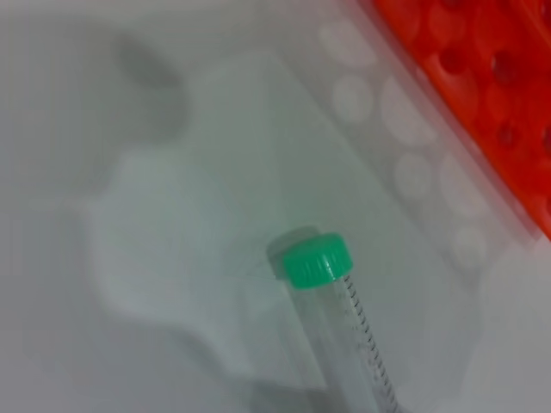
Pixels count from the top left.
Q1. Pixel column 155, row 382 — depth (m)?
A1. Depth: 0.160 metres.

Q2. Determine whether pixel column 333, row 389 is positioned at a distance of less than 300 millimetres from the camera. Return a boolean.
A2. True

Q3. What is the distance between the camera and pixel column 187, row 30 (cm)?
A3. Looks like 16.5 centimetres.

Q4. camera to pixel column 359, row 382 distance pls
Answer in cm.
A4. The camera is 18.5 centimetres from pixel column 359, row 382.

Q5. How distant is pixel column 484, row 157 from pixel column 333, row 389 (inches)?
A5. I get 4.2 inches.

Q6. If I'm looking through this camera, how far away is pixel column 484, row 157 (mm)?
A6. It's 207 millimetres away.

